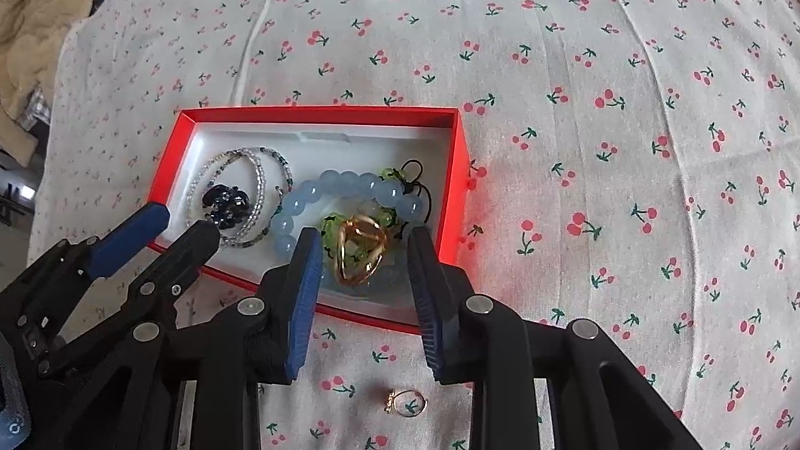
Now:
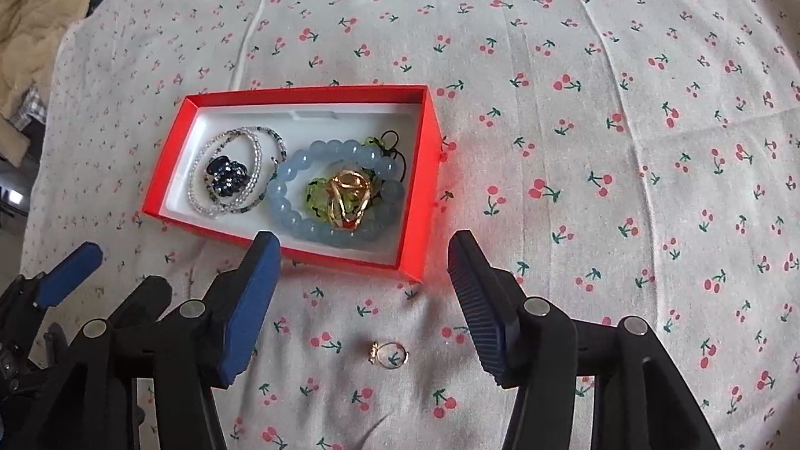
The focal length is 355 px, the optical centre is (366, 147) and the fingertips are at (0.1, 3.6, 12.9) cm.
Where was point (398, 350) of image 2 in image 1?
[417, 397]
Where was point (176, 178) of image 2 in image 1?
[173, 201]
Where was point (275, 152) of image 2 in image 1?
[280, 179]
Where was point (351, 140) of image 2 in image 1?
[369, 174]
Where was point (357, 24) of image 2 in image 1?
[372, 26]
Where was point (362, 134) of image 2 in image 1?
[380, 163]
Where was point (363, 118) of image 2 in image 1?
[380, 143]
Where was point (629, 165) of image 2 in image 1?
[675, 197]
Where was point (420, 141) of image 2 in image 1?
[450, 178]
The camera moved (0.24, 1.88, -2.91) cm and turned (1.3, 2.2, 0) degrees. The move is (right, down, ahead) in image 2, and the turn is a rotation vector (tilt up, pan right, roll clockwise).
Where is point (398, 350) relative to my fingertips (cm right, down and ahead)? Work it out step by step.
Same point in image 1: (417, 397)
Lens distortion: too large to triangulate
Estimated depth ≈ 17.2 cm
Right of the camera ≈ 1.8 cm
Down from the camera ≈ 11.2 cm
Offset = (right, down, depth) − fingertips = (1.8, 11.2, 17.2) − (0.1, 3.6, 12.9) = (1.7, 7.6, 4.3) cm
Would the fingertips close on that exact spot? no
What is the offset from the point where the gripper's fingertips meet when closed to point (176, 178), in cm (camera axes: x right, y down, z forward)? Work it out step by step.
Same point in image 1: (173, 201)
Lens distortion: too large to triangulate
Estimated depth ≈ 23.0 cm
Right of the camera ≈ -13.7 cm
Down from the camera ≈ 2.3 cm
Offset = (right, down, depth) − fingertips = (-13.7, 2.3, 23.0) − (0.1, 3.6, 12.9) = (-13.8, -1.3, 10.1) cm
Would the fingertips close on that exact spot? no
